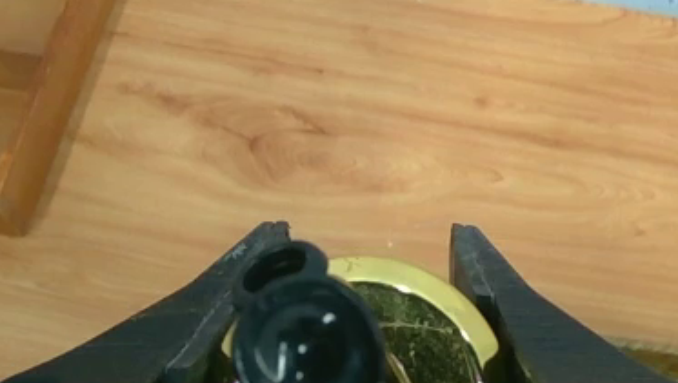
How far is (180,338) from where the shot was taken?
94 mm

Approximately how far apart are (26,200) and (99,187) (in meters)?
0.039

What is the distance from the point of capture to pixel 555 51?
507mm

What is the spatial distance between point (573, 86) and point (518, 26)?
5.6 centimetres

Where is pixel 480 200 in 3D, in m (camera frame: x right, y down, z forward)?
(0.084, 0.005, 0.458)

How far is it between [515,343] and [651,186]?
0.416m

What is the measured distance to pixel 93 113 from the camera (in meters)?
0.472

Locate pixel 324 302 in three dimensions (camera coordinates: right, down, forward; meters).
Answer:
(-0.001, 0.011, 0.082)

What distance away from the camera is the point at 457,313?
0.313ft

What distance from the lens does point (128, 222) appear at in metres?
0.444

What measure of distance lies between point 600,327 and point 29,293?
1.007ft

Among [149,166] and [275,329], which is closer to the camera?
[275,329]

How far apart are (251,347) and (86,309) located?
0.362m

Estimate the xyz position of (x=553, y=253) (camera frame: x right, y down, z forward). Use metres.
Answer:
(0.125, 0.035, 0.446)

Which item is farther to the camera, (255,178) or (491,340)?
(255,178)

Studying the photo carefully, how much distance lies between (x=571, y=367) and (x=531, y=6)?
47.6 cm

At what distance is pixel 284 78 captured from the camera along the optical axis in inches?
19.21

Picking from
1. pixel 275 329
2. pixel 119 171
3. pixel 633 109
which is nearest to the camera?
pixel 275 329

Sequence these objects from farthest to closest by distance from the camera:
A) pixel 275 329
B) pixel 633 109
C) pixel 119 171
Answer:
1. pixel 633 109
2. pixel 119 171
3. pixel 275 329

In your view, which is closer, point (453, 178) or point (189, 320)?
point (189, 320)

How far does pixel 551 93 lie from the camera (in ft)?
1.616

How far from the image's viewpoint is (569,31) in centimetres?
51.4

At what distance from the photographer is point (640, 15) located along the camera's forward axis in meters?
0.523
